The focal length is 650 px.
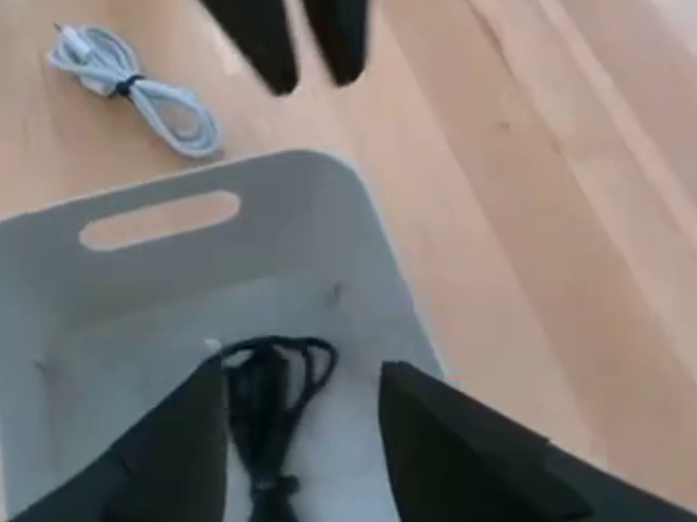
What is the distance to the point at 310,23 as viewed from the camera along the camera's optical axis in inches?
5.24

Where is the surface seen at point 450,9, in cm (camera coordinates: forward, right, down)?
(38.6, 5.6, -14.2)

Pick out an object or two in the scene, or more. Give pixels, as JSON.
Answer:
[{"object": "black USB-C cable", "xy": [274, 468]}]

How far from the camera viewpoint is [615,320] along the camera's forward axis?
0.30 metres

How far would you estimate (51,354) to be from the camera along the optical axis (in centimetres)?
25.6

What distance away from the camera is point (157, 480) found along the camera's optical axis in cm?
6.4

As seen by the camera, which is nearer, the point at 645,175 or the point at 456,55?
the point at 645,175

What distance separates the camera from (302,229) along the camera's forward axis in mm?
254

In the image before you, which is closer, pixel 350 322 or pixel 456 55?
pixel 350 322

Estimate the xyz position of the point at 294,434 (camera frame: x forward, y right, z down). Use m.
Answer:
(0.250, -0.021, 0.067)

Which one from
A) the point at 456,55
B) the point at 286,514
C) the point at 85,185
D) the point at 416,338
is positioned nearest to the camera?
the point at 416,338

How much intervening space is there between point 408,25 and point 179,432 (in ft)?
1.12

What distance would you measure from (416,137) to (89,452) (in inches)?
8.47

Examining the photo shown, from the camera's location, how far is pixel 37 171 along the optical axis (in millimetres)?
311

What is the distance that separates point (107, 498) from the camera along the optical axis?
60 mm

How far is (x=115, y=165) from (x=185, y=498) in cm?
28.0

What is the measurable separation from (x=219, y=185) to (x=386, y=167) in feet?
0.41

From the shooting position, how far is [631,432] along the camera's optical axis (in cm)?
27.7
